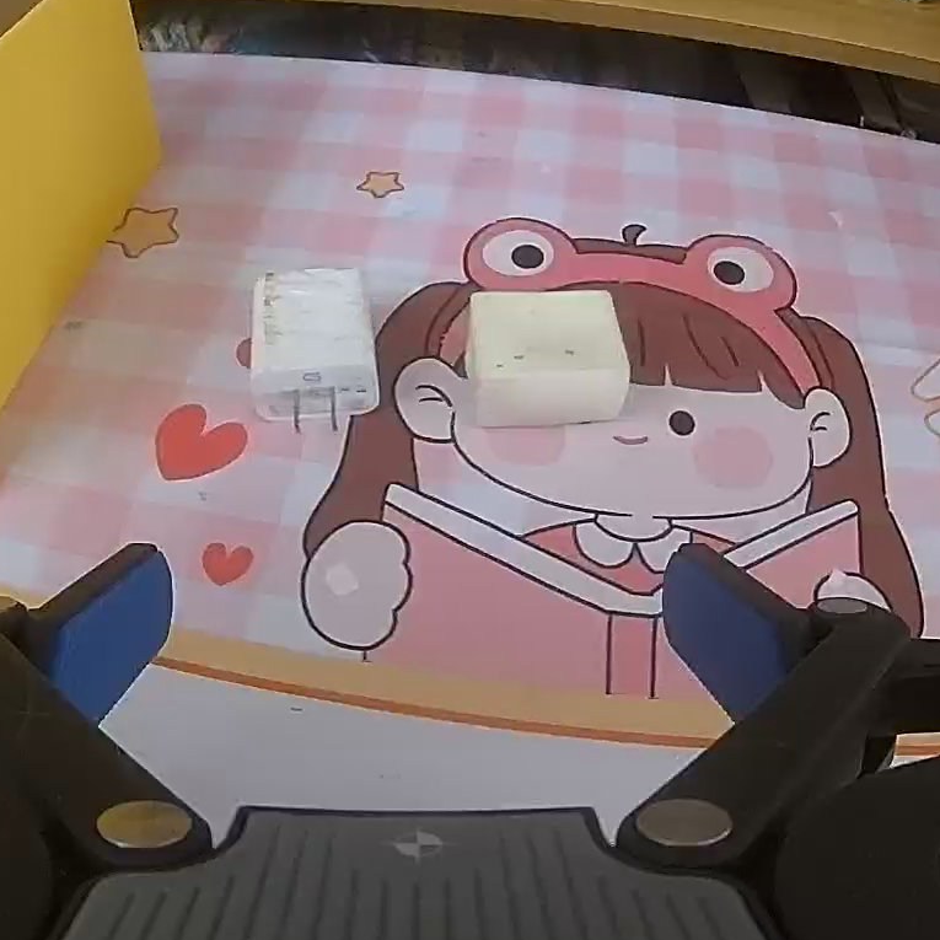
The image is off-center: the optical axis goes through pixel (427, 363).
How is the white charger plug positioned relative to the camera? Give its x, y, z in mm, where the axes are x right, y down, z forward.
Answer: [-35, 2, 318]
